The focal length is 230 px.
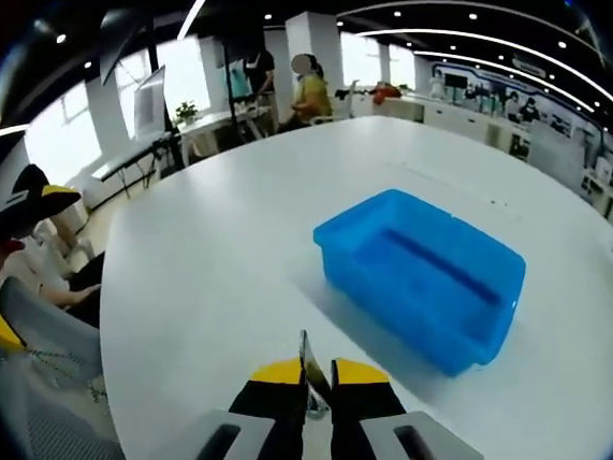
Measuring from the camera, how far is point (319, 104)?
173.2 cm

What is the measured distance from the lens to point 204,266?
0.819 feet

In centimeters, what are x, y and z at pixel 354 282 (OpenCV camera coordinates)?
(3.9, 4.2, 17.7)

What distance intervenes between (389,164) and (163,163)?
6.704 feet

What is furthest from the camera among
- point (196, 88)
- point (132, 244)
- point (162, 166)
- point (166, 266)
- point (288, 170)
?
point (196, 88)

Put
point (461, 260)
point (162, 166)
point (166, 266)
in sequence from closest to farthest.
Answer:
point (461, 260) → point (166, 266) → point (162, 166)

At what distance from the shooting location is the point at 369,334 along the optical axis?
0.537 ft

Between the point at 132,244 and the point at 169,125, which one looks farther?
the point at 169,125

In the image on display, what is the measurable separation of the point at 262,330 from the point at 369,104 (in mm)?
3072

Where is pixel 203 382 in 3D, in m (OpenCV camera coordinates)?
(-0.085, 0.119, 0.138)

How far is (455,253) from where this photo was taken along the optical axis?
19.8 cm

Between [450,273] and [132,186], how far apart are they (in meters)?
4.499

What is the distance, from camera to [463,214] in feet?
0.926

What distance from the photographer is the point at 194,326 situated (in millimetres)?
183

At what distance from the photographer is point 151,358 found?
0.153 m

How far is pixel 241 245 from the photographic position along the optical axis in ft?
0.896

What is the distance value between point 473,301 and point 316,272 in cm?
16.4

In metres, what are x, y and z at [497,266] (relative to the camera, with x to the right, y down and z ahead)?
(0.183, 0.030, 0.159)

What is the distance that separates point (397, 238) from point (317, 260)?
9.7cm

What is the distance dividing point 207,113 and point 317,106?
2955 mm

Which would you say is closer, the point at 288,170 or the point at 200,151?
the point at 288,170

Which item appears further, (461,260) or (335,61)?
(335,61)

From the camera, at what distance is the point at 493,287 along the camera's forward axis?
6.52 inches
